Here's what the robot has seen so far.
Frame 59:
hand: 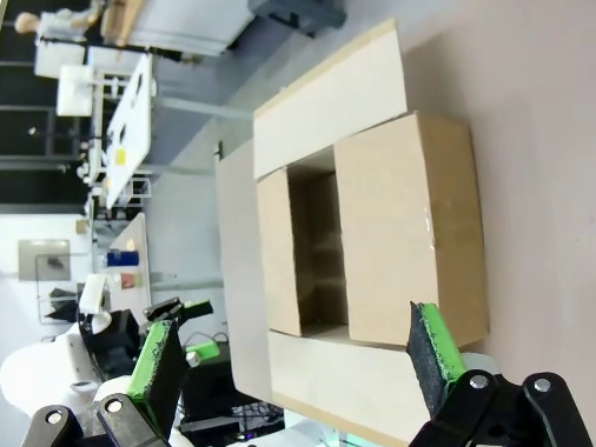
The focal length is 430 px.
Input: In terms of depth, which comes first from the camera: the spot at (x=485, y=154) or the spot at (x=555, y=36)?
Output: the spot at (x=555, y=36)
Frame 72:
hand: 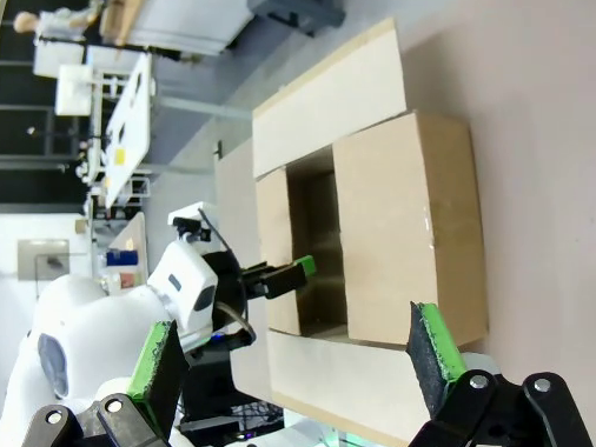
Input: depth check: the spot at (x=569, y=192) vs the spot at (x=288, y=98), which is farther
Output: the spot at (x=288, y=98)
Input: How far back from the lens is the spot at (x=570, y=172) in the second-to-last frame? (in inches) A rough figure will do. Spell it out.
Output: fifteen inches
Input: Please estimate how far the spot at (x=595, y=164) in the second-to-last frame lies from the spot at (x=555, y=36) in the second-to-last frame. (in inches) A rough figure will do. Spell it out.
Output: six inches
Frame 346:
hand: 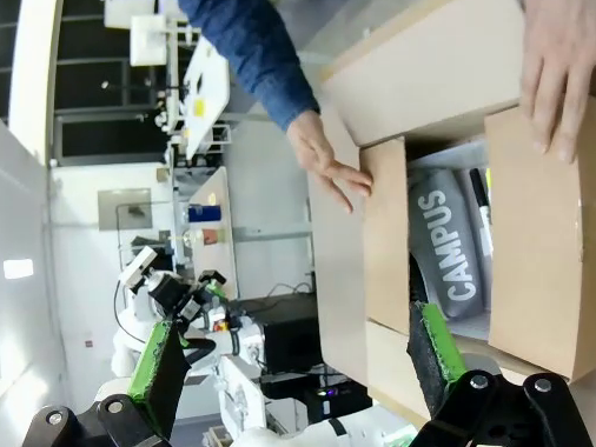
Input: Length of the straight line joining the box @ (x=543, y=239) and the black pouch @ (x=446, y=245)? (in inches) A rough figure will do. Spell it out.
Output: nine inches
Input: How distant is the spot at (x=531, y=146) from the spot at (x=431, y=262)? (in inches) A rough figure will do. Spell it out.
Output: eleven inches
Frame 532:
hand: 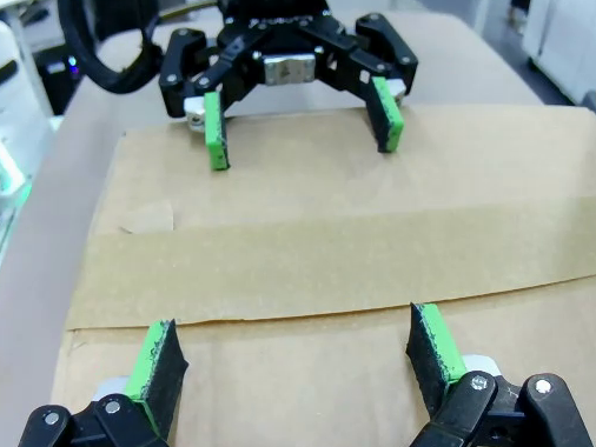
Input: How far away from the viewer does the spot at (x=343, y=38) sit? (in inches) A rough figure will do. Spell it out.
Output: ten inches
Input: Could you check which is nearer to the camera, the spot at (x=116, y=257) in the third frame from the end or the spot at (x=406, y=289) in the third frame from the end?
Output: the spot at (x=406, y=289) in the third frame from the end
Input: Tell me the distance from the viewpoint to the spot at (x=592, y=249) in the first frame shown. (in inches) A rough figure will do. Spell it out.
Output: fourteen inches
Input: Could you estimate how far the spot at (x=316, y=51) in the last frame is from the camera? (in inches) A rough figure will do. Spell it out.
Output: ten inches
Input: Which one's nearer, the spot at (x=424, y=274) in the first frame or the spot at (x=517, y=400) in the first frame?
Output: the spot at (x=517, y=400) in the first frame
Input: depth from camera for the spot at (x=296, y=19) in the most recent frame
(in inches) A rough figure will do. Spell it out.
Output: ten inches
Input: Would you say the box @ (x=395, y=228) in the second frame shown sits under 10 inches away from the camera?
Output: nope
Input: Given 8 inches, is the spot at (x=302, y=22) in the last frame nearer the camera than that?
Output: nope
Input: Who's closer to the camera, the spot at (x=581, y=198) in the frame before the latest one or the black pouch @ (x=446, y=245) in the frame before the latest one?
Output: the spot at (x=581, y=198) in the frame before the latest one
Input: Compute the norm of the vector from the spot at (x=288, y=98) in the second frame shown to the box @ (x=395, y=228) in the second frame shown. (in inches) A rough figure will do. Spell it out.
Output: ten inches
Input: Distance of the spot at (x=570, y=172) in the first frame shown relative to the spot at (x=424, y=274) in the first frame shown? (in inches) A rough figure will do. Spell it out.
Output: seven inches
